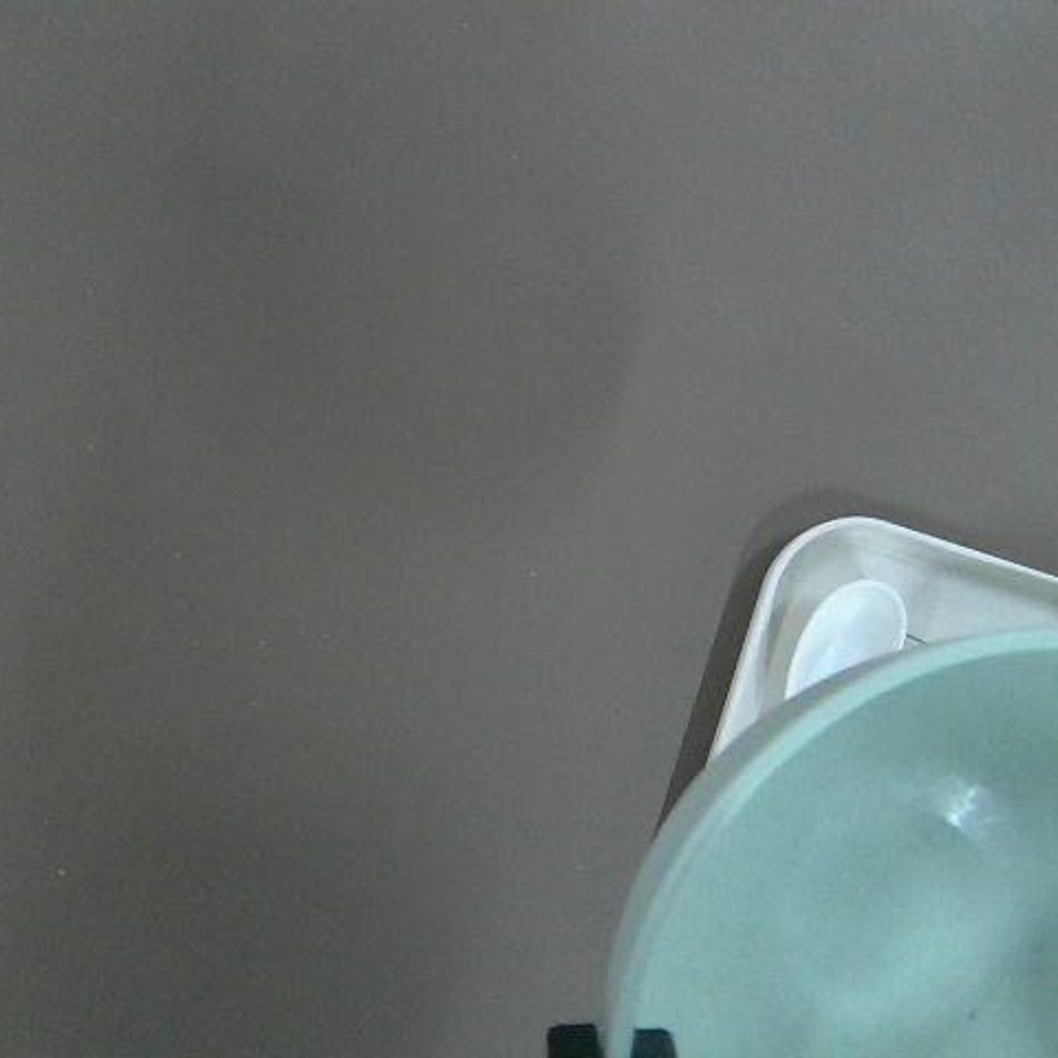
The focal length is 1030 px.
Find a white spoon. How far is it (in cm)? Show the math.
Pixel: (858, 622)
Endpoints: (795, 650), (902, 604)
Apparent span = sqrt((902 - 795)^2 + (650 - 604)^2) = 116 px
Physical span: about 4.0 cm
Depth = focal length * physical span / apparent span = 1030 * 4.0 / 116 = 35.5 cm
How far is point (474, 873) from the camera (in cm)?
36.6
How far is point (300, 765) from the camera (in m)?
0.355
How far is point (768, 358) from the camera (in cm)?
36.8
